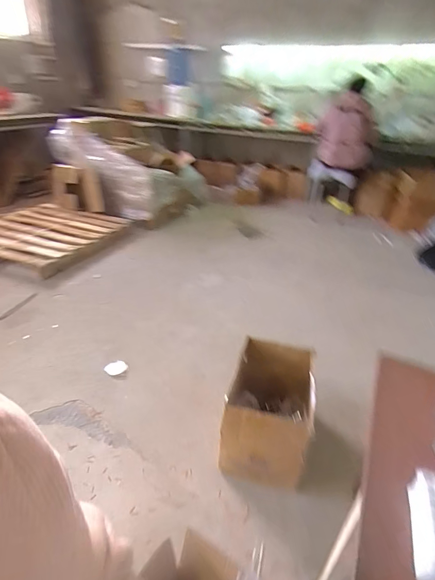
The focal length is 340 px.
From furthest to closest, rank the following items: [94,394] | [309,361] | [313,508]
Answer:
[94,394] > [309,361] > [313,508]

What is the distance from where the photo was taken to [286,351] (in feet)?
4.360

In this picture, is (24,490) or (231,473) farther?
(231,473)

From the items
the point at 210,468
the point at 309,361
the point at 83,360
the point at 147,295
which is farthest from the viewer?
the point at 147,295

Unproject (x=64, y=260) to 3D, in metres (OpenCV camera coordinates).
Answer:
(-1.061, -0.206, 2.383)

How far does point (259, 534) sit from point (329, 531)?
0.655 feet

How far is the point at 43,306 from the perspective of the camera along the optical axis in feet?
6.707

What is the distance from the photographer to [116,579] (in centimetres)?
29.9

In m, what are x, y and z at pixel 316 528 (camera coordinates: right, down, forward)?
(0.288, 0.694, 0.997)

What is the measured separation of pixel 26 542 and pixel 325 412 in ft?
4.636

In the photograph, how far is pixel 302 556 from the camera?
3.117 ft

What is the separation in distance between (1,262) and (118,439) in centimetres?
169.5

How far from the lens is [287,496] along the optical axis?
42.67 inches

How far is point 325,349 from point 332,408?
37.0cm

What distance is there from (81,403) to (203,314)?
0.814 m

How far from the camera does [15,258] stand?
233.8cm

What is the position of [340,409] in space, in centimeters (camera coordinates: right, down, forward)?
(52.4, 50.7, 145.7)

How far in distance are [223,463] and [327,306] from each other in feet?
3.873

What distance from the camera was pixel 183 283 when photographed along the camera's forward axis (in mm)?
2255

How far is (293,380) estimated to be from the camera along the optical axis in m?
1.302

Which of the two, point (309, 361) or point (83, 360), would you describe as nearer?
point (309, 361)

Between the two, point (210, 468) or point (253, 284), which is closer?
point (210, 468)

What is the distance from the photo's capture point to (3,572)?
0.575 feet
